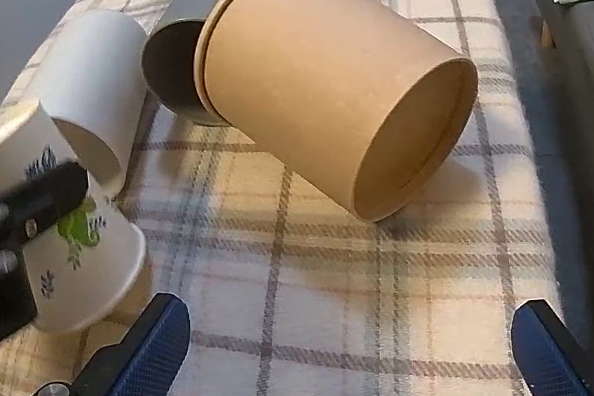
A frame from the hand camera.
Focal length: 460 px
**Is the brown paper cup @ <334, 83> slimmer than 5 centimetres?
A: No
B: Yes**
A

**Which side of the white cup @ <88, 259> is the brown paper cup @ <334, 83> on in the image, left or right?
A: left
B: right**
B

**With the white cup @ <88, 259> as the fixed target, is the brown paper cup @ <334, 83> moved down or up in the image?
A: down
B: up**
A

